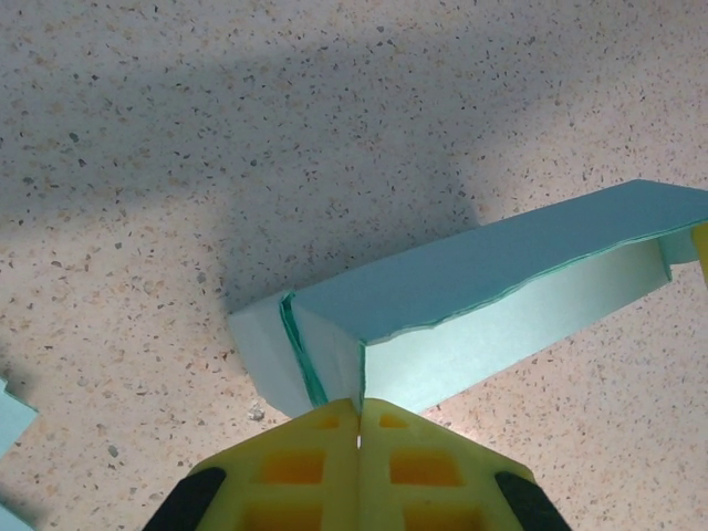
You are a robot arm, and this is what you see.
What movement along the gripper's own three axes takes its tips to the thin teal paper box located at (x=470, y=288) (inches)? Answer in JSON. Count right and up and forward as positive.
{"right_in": 1.1, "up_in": 0.7, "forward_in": 1.2}

